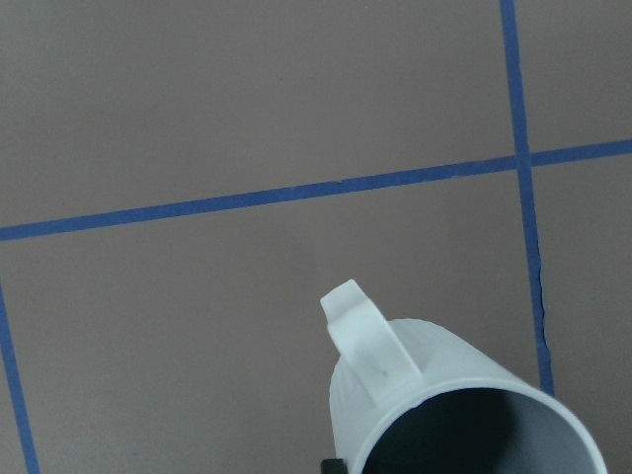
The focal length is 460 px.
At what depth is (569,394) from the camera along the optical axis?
344 millimetres

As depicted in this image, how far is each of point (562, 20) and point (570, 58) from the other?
2.7cm

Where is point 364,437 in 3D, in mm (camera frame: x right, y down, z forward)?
(17, 70, 163)

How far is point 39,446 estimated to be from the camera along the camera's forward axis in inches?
14.04

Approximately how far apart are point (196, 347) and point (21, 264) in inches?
5.71

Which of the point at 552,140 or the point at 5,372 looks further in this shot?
the point at 5,372

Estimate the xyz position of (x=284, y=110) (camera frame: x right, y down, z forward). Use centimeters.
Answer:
(-2.3, -9.3, 33.1)

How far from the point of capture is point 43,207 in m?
0.340

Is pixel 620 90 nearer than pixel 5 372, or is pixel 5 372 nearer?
pixel 620 90

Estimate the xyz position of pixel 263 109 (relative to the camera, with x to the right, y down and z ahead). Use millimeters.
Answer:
(-38, -94, 331)

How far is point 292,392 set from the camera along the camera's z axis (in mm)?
349

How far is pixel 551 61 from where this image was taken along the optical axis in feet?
1.066

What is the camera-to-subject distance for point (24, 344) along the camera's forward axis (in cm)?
34.9

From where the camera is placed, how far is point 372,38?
1.068 feet

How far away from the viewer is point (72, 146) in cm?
33.5

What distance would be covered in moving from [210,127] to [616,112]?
291 millimetres

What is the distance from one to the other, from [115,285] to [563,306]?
334 mm

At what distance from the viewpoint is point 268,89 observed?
1.082ft

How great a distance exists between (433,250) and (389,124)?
0.317ft

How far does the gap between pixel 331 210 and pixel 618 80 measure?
0.225 meters
